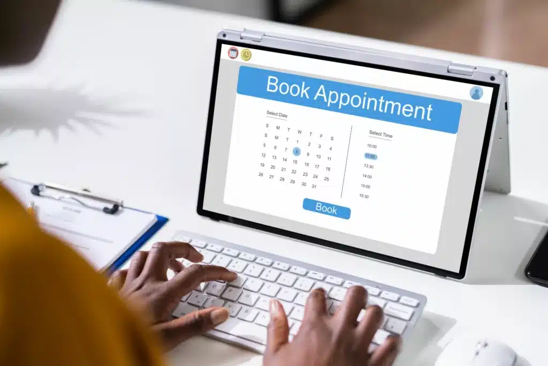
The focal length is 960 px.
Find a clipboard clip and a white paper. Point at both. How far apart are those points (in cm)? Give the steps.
Clipboard clip: pixel (76, 196), depth ≈ 119.2 cm
White paper: pixel (86, 224), depth ≈ 114.4 cm
Gap across the image ≈ 3.8 cm
Depth gap = 119.2 - 114.4 = 4.8 cm
Total distance = √(gap across the image² + depth gap²) = √(3.8² + 4.8²) = 6.1 cm
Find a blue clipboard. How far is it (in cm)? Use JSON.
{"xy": [107, 210], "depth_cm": 116.5}
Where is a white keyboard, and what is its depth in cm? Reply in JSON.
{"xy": [287, 291], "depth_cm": 102.8}
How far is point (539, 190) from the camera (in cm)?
121.1
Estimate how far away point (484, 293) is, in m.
1.055
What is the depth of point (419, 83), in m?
1.062
